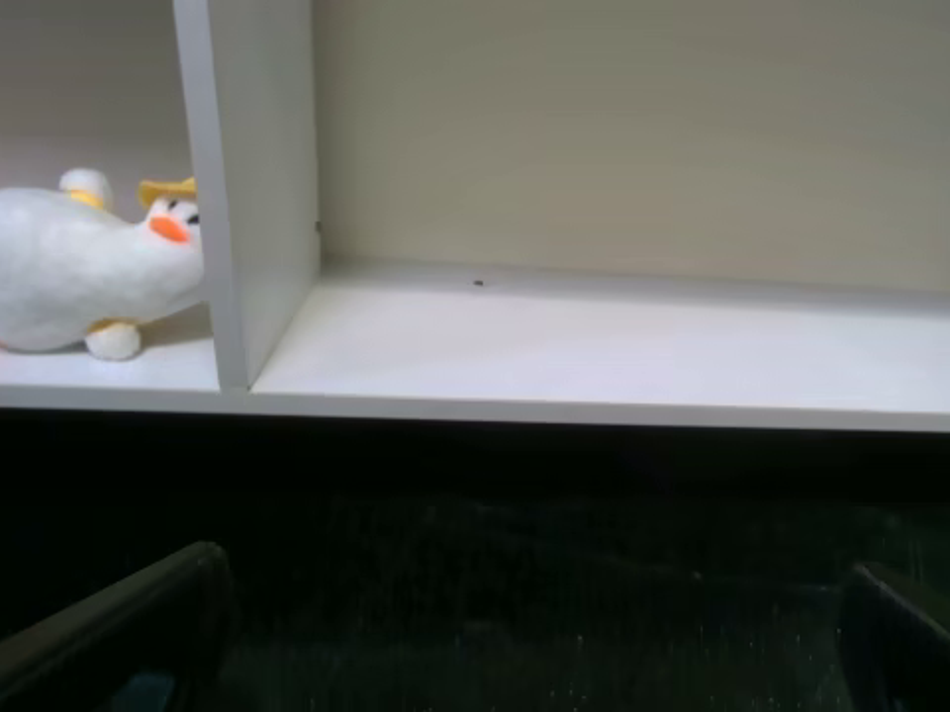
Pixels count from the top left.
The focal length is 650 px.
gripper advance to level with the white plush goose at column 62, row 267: 0.19 m
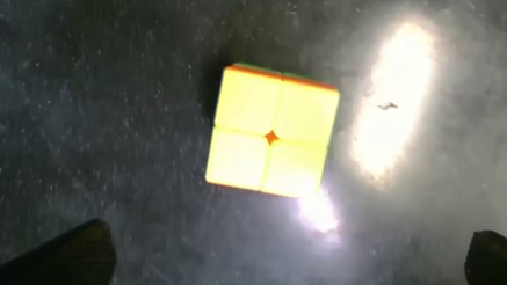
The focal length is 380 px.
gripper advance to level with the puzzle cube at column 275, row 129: 0.07 m
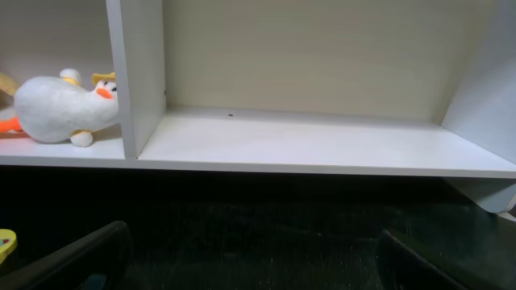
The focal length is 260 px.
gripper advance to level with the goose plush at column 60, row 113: 0.19 m
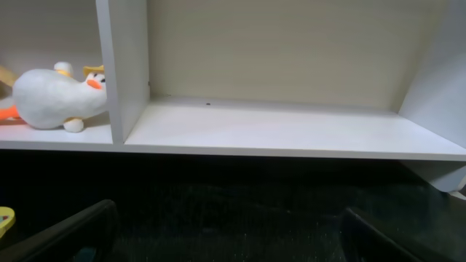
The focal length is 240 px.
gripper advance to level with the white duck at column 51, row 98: 0.19 m
